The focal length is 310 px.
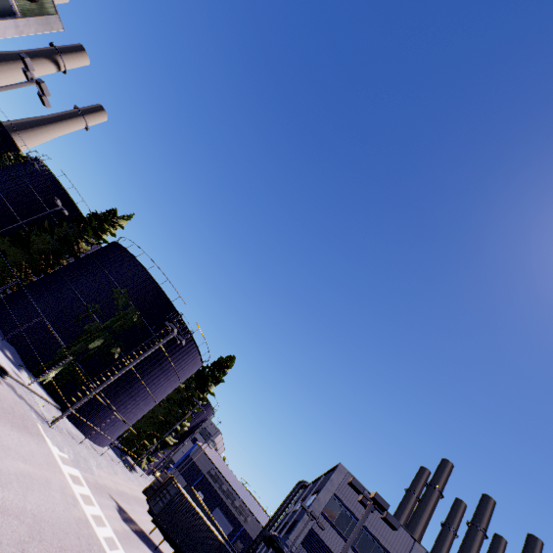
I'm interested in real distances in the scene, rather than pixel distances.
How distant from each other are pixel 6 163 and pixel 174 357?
4181 cm

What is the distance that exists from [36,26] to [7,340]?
23.7 meters

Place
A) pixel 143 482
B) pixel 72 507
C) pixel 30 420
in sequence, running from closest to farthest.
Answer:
pixel 72 507, pixel 30 420, pixel 143 482

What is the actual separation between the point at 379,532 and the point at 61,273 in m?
37.7

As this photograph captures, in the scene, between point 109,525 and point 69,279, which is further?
point 69,279

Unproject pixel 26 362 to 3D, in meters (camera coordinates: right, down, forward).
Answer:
(-20.28, 6.91, 25.54)

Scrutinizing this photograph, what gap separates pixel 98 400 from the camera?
92.0 feet

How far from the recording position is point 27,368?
83.5ft

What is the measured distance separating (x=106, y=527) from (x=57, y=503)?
5.42m

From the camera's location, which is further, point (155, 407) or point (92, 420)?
point (155, 407)

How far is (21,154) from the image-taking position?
46.5 m

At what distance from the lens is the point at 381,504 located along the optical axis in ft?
44.0

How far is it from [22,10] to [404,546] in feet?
163

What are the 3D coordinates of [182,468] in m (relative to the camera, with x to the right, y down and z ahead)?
(-20.50, 41.29, 69.39)

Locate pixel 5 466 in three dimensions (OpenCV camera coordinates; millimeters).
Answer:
(-11286, 7842, 13258)

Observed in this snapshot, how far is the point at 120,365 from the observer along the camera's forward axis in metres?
28.9

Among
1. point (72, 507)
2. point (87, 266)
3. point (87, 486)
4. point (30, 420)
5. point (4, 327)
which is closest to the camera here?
point (72, 507)

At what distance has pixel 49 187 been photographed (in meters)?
39.0

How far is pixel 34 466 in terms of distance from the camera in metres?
15.7

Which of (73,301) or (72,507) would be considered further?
(73,301)

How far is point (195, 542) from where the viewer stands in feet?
86.4

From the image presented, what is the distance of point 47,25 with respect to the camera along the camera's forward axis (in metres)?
21.2

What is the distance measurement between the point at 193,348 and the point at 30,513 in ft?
69.7
